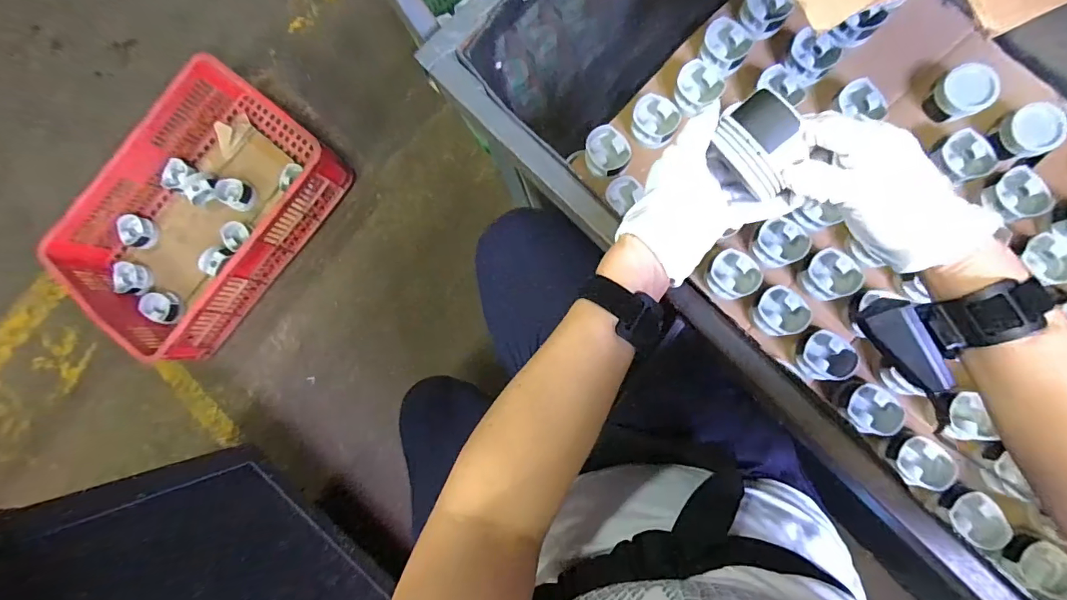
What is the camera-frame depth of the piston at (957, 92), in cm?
69.7
